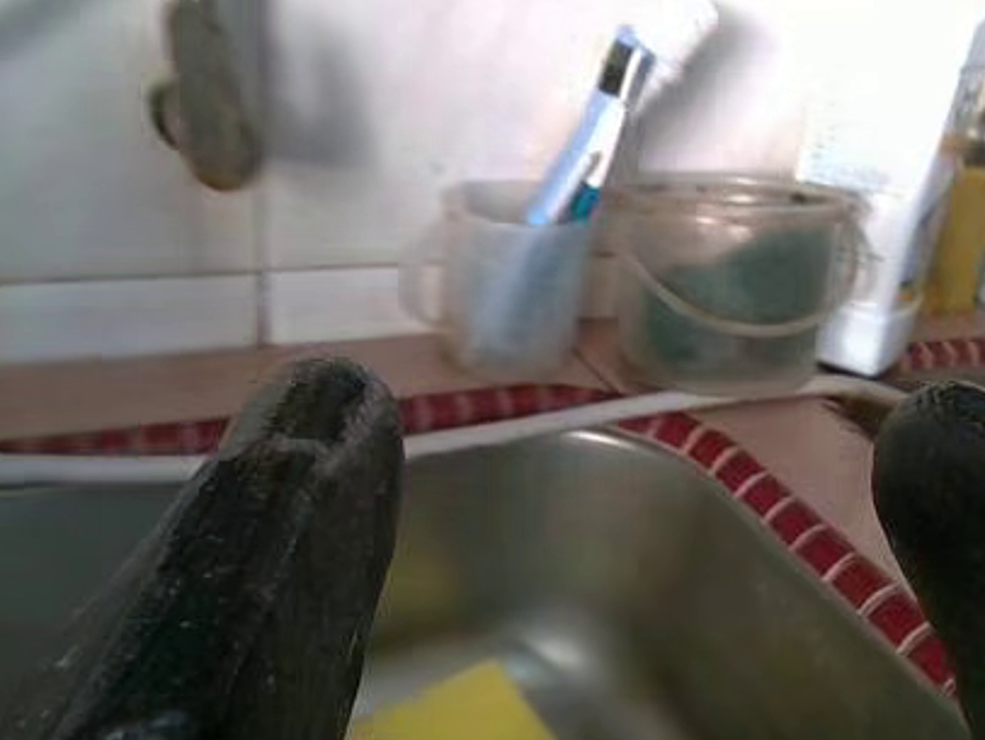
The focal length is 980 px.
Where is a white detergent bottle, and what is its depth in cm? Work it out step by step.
Pixel: (898, 66)
Opposite edges: (809, 115), (956, 157)
Span in pixels = √((956 − 809)² + (157 − 115)²) = 153 px
Actual span ≈ 7.6 cm
Distance = focal length × actual span / span in pixels = 980 × 7.6 / 153 = 48.7 cm
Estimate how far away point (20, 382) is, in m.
0.402
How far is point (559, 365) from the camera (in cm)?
46.9
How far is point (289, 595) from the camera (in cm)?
6.6
